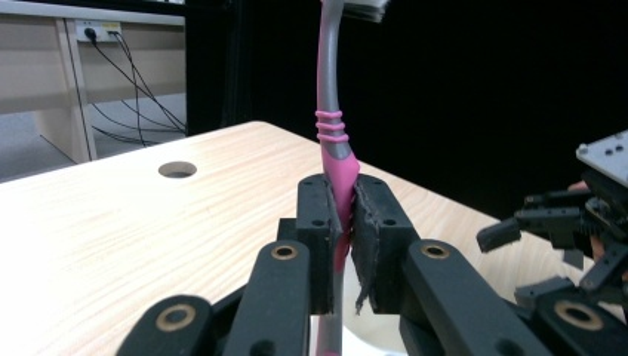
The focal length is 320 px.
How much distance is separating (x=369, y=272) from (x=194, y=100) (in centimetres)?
151.7

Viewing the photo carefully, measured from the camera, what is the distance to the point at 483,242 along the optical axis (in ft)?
1.032

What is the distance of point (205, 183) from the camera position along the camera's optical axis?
42.4 cm

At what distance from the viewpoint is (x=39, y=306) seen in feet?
0.780

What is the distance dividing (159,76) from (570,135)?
1.734 meters

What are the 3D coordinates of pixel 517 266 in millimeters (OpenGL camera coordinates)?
(238, -103, -374)

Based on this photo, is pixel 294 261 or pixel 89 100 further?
pixel 89 100

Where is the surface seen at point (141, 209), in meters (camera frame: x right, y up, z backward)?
(-0.191, -0.035, -0.354)

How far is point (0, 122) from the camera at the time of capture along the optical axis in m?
1.917

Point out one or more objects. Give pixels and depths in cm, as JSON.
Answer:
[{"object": "pink toothbrush", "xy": [331, 125], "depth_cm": 9.8}]

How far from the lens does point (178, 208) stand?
1.208ft

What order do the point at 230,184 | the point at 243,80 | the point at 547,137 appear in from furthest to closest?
the point at 243,80 → the point at 547,137 → the point at 230,184

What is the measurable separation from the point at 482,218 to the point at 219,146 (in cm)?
41.6

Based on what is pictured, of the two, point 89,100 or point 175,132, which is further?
point 175,132

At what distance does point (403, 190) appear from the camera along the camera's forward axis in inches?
19.42

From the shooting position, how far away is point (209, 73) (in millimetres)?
1367

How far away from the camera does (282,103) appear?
1.201m

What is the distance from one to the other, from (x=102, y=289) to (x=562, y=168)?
0.848 m
